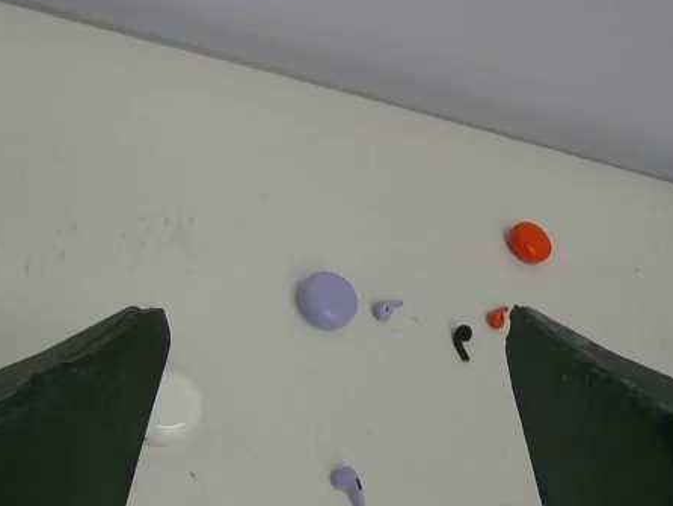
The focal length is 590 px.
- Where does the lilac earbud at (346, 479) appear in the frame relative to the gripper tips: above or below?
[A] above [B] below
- [B] below
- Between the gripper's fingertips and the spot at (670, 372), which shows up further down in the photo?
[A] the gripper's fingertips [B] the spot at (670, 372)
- [B] the spot at (670, 372)
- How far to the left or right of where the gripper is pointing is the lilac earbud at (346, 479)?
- 1.0 cm to the right
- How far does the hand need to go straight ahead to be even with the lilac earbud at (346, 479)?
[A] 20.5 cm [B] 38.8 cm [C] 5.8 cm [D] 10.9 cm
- [C] 5.8 cm
